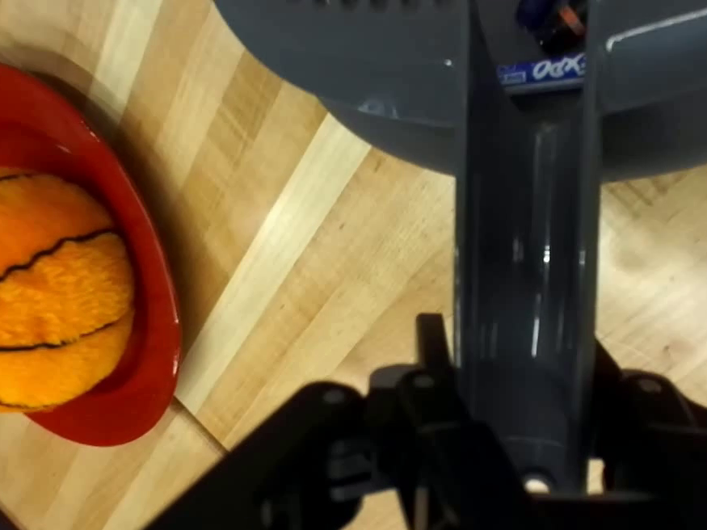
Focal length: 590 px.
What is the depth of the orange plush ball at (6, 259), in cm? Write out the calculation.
Actual size ≈ 12.9 cm
Edges: (6, 169), (6, 410)
Size in the image = 410 - 169 = 241 px
Distance = focal length × actual size / size in the image = 590 × 12.9 / 241 = 31.6 cm
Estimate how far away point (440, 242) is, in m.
0.27
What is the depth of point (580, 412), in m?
0.14
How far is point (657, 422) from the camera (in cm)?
11.0
